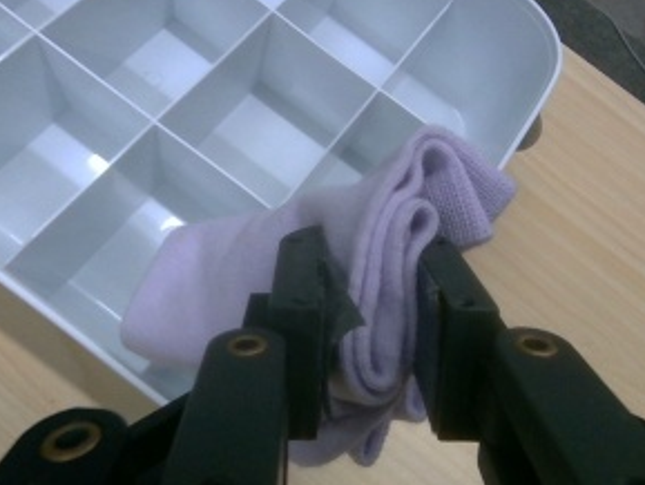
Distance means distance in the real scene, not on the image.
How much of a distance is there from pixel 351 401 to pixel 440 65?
0.235 metres

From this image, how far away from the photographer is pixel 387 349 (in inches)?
3.45

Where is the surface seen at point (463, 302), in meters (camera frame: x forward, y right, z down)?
(0.074, 0.021, 0.009)

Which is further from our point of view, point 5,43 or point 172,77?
point 172,77

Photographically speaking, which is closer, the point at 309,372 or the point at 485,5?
the point at 309,372

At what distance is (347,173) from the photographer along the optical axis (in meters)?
0.262

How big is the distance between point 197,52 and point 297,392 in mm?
239

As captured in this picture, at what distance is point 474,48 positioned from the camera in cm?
25.7

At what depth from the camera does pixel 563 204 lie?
293 millimetres

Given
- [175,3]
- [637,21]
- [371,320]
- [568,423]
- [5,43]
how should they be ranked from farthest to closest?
[637,21]
[175,3]
[5,43]
[371,320]
[568,423]

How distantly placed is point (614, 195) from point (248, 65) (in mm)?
236

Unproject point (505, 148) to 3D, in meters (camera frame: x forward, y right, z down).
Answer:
(0.206, 0.078, -0.040)

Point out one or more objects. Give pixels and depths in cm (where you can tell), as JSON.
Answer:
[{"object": "folded lilac cloth", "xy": [369, 244], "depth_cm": 8.9}, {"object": "white compartment tray", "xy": [166, 90]}]

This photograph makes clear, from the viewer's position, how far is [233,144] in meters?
0.254

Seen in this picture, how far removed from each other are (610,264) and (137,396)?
268 mm

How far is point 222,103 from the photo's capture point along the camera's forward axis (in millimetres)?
239

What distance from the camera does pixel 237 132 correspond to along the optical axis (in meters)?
0.256

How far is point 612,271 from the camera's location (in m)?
0.287
